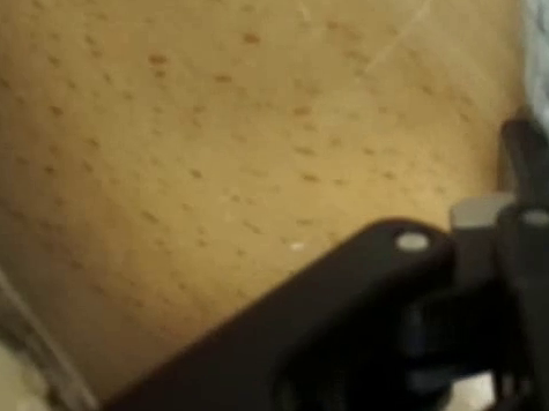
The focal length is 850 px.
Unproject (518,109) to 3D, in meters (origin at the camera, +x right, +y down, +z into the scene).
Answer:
(0.049, -0.019, 0.165)

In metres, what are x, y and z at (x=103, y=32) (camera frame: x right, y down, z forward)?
(-0.033, -0.035, 0.176)

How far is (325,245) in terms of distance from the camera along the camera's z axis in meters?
0.182

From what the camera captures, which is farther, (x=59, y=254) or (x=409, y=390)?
(x=59, y=254)

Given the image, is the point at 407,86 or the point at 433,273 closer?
the point at 433,273

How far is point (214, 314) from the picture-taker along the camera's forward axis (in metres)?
0.194

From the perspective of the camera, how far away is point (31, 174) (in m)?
0.188

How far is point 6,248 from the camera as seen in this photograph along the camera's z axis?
0.194m

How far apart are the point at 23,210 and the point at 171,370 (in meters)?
0.103

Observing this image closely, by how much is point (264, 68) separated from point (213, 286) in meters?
0.050

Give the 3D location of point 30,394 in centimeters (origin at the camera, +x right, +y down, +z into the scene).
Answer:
(-3.6, 2.8, 14.0)

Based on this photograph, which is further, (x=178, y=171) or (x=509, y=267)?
(x=178, y=171)

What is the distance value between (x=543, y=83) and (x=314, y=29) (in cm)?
4.6

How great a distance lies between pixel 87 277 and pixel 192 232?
2.5 centimetres

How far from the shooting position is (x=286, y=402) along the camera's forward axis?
0.094m

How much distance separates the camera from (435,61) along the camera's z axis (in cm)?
16.5

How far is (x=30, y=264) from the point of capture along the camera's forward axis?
19.5 centimetres

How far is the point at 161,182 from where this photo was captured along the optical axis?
18.5cm

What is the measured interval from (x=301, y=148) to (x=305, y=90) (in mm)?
12

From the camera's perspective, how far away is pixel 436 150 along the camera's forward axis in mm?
171
